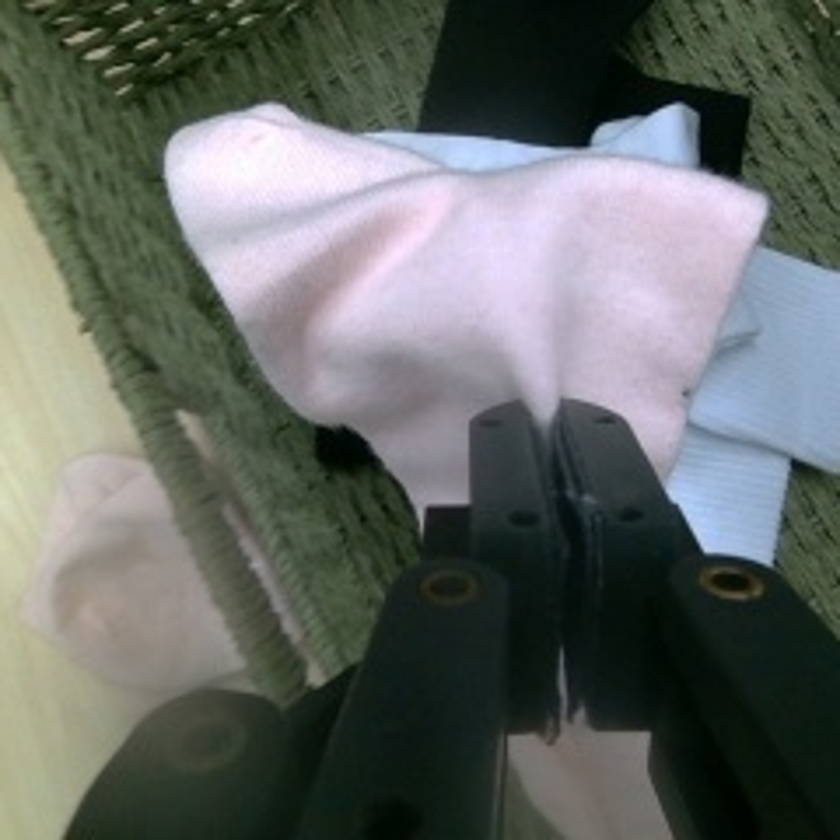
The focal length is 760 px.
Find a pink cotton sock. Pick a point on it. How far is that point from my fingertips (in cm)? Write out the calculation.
Where the fingertips would meet: pixel (534, 463), depth ≈ 11.2 cm
Pink cotton sock: pixel (442, 292), depth ≈ 11.3 cm
Ahead = object depth - fingertip depth = 11.3 - 11.2 = 0.1 cm
Right of the fingertips ≈ -1.4 cm
Down from the fingertips ≈ -2.5 cm
Distance = √(ahead² + right² + down²) = √(0.1² + (-1.4)² + (-2.5)²) = 2.9 cm
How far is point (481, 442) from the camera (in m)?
0.097
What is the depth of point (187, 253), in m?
0.283
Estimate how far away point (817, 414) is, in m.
0.254
